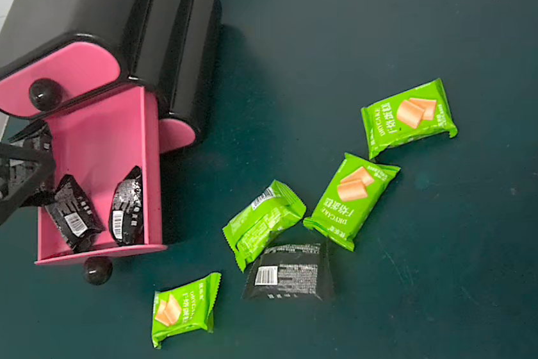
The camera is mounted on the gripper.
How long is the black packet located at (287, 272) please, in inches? 3.0 inches
